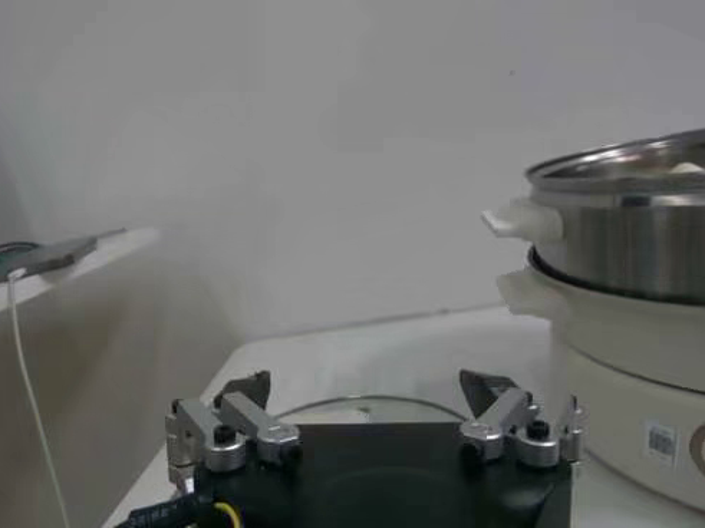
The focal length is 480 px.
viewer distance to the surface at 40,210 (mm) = 753
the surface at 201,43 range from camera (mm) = 673
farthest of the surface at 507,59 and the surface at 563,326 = surface at 507,59
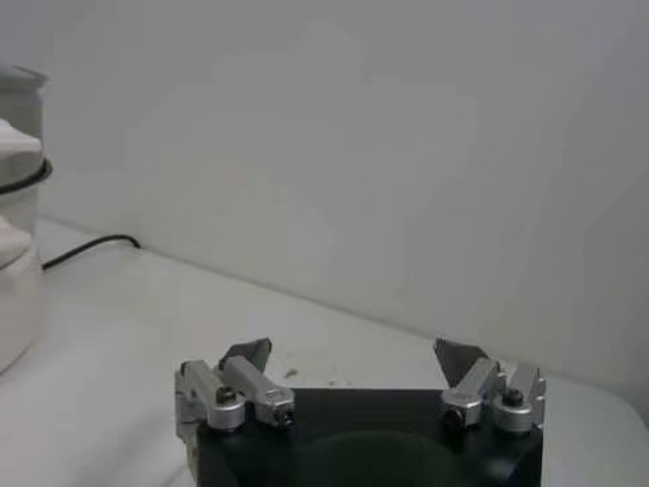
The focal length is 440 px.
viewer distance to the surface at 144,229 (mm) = 622
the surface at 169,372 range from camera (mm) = 369
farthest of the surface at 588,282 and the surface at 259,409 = surface at 588,282
